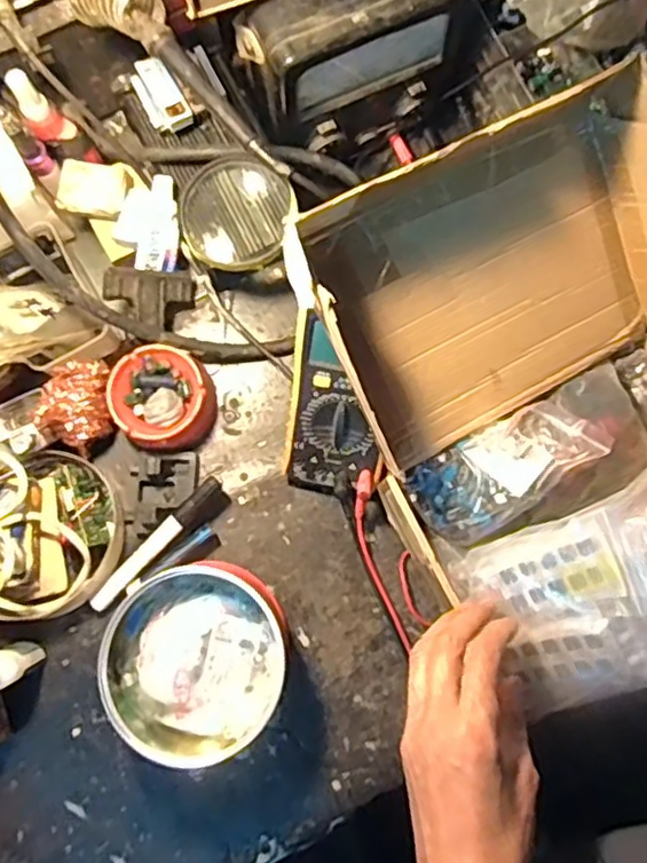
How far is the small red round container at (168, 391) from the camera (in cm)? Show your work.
Edge pixels: (106, 397), (217, 397)
Physical span: about 9.3 cm
Span in pixels = 217 - 106 = 111 px
Focal length: about 720 px
Depth = focal length * physical span / span in pixels = 720 * 9.3 / 111 = 60.3 cm
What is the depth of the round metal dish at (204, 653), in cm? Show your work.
Edge pixels: (193, 563), (193, 771)
Physical span: about 15.7 cm
Span in pixels = 771 - 563 = 208 px
Depth = focal length * physical span / span in pixels = 720 * 15.7 / 208 = 54.3 cm
